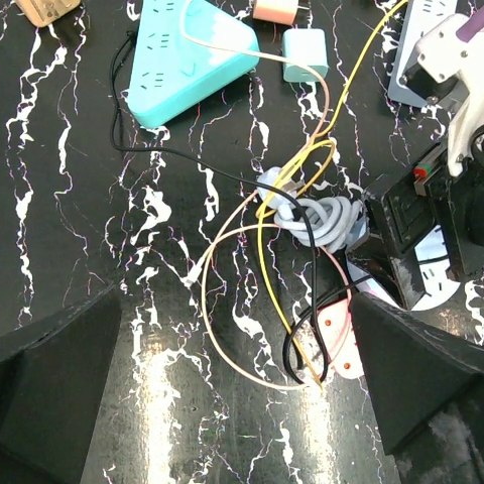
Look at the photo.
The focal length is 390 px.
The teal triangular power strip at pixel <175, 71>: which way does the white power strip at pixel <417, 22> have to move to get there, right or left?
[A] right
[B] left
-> [B] left
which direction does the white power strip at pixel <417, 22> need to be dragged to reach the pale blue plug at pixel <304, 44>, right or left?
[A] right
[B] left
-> [B] left
